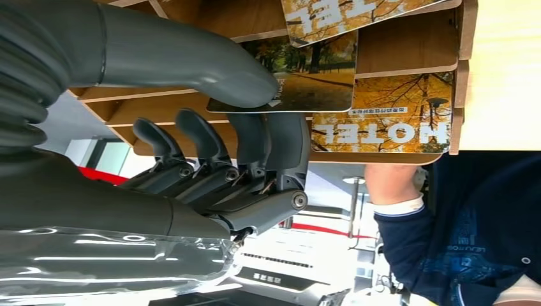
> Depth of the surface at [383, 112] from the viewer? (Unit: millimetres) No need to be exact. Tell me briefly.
Roughly 156 millimeters.
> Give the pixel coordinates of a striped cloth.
I can't find the striped cloth in this picture.
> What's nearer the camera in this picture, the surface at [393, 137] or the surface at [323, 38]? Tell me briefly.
Going with the surface at [323, 38].
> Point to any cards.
[382, 114]
